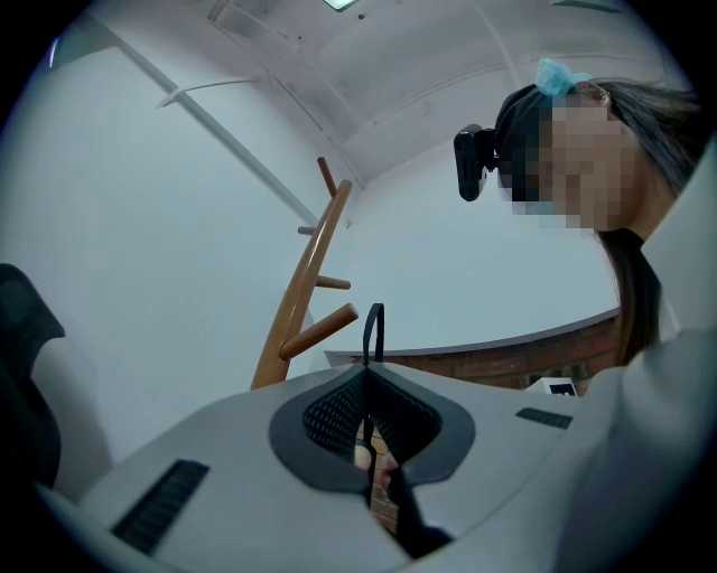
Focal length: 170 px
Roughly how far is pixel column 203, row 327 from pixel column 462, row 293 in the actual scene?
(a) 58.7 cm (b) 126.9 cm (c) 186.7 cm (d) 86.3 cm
(d)
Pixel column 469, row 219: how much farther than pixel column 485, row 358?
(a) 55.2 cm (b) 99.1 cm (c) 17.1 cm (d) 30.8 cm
(c)
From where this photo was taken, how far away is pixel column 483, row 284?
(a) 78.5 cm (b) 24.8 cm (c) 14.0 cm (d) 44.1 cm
(d)
